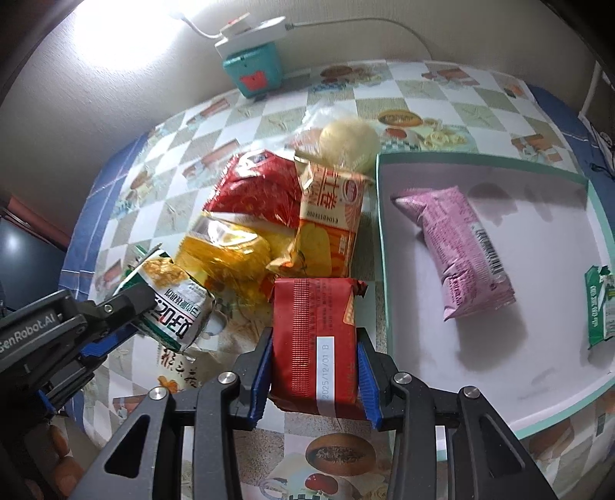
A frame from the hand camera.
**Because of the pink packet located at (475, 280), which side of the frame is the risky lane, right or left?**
right

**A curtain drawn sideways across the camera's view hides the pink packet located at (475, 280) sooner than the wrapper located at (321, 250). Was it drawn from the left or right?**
right

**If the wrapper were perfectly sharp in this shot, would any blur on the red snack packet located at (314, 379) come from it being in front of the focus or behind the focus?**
in front of the focus

